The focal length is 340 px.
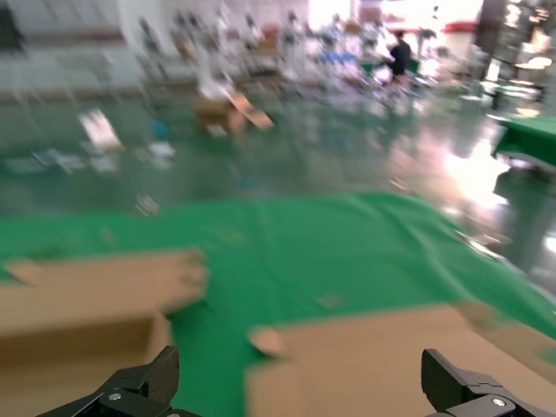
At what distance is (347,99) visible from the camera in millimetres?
6107

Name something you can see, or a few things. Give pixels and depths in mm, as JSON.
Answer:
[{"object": "plain lid", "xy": [373, 365], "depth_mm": 361}]

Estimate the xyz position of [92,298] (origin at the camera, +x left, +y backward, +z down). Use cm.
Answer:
(24.8, -44.7, 11.6)

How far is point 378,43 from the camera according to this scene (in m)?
5.901

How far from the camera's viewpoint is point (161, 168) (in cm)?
356.1

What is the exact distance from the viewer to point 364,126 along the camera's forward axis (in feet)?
16.314

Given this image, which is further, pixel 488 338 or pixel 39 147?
pixel 39 147

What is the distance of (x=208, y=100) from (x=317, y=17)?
8.831 ft

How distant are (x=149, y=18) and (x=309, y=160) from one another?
390.2 centimetres

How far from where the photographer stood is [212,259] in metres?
0.581

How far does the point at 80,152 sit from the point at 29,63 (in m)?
2.818

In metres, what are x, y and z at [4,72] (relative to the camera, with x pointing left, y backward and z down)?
(4.501, -5.510, -2.262)

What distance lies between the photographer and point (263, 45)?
5754mm

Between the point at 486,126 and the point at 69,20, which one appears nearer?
the point at 486,126

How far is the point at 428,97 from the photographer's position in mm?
5888

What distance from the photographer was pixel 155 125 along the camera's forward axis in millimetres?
4896

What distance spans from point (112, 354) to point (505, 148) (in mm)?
1721

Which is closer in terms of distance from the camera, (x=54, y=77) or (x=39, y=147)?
(x=39, y=147)
